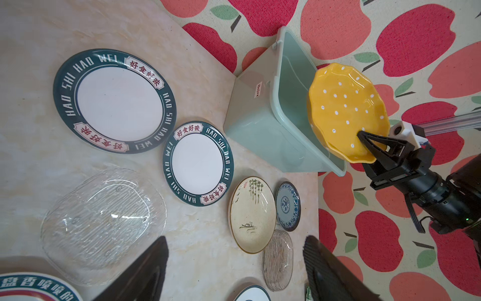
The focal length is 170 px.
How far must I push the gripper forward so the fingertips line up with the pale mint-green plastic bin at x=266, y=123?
0.281 m
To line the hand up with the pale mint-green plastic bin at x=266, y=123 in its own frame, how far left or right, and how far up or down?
0.068 m to the right and 0.031 m down
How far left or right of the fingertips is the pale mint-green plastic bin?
0.068 m to the right
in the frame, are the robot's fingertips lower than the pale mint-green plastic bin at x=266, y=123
yes
